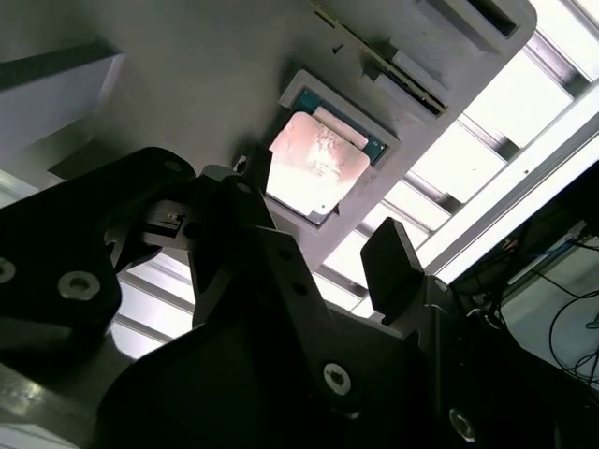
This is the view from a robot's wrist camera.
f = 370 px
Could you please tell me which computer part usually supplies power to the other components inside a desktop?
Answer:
The power supply unit.
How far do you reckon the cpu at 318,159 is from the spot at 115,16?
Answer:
Roughly 4.2 inches.
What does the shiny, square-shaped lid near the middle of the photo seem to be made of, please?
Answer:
It seems to be made of metal.
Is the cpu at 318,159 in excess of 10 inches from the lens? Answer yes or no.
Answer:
No.
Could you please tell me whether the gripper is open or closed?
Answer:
It is open.
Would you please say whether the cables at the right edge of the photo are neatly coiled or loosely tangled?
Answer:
Loosely tangled.
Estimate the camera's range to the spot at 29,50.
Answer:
Roughly 6.5 inches.
